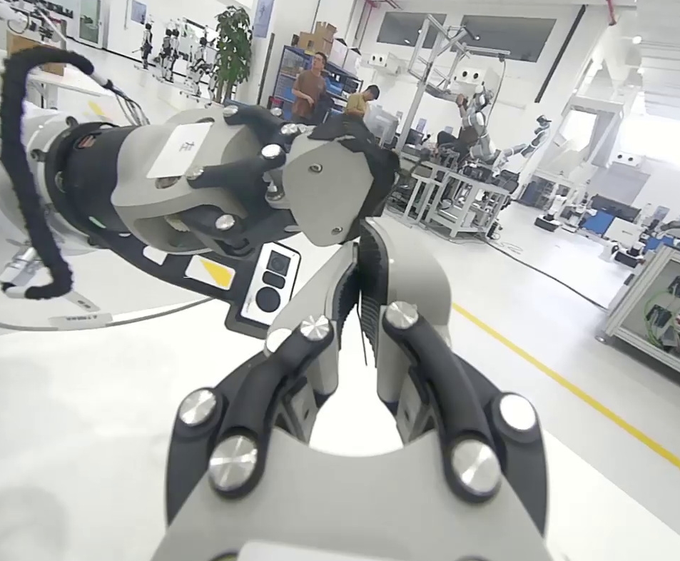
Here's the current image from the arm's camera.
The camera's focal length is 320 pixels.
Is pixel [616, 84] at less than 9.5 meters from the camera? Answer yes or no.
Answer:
yes
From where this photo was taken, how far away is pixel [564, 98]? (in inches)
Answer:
197.6 inches
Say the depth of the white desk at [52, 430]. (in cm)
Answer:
31.4 centimeters
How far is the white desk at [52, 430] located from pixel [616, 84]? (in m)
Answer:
7.980 meters
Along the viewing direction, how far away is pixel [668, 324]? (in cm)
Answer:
242.0 centimeters
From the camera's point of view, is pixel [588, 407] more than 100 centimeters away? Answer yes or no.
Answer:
yes
